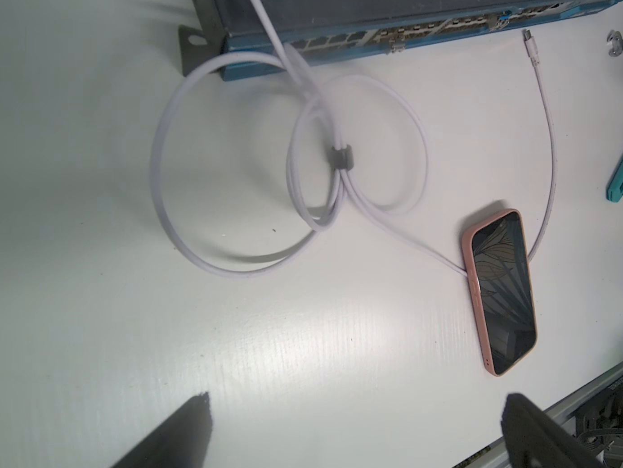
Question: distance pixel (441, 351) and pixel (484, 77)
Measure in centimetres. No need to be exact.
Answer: Roughly 24 cm in a straight line.

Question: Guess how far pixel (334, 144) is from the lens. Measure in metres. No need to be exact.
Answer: Roughly 0.20 m from the viewpoint.

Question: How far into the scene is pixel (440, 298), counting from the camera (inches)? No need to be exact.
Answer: Pixel (440, 298) sits about 10 in away.

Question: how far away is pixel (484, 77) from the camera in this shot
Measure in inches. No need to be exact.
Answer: It's roughly 10 in from the lens.

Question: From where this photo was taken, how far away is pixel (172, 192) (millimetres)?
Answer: I'd estimate 189 mm.

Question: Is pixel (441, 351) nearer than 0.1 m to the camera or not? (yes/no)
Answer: no

